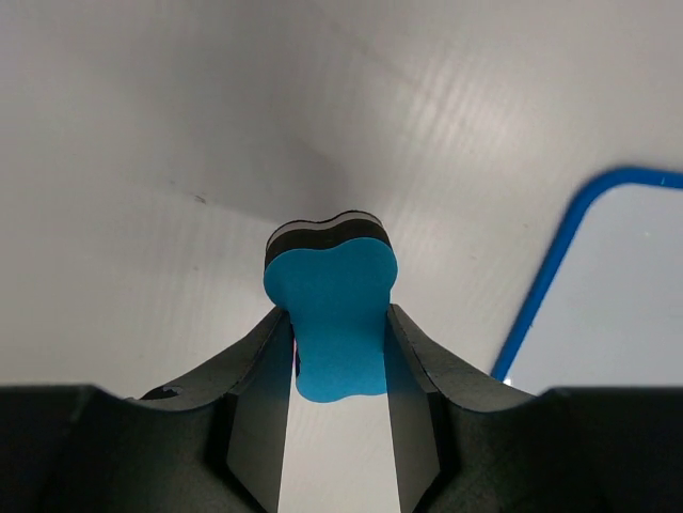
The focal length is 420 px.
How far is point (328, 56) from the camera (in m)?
0.143
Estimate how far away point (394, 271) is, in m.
0.132
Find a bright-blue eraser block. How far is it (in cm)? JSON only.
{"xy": [333, 315], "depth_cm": 13.6}
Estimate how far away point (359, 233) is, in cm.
12.8
